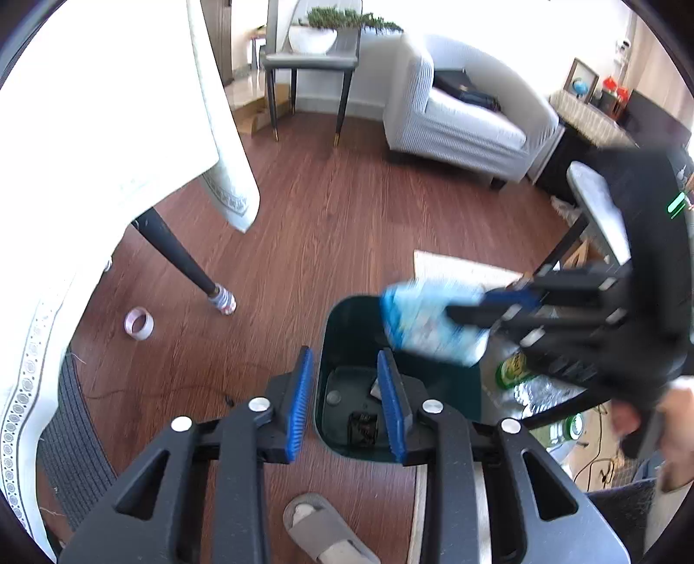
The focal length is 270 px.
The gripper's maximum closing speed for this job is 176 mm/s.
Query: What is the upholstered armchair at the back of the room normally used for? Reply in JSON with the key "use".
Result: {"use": "sitting"}
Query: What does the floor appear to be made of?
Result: Reddish-brown wood
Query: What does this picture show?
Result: A gripper with blue-tipped jaws points at an open dark bin on a wooden floor, while another black gripper holds a light blue and white item over it, with chairs in the background.
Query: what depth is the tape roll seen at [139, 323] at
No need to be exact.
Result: around 0.55 m
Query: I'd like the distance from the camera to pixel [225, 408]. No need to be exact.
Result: around 0.50 m
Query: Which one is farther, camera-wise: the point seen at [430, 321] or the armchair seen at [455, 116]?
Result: the armchair
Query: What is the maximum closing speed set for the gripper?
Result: 176 mm/s
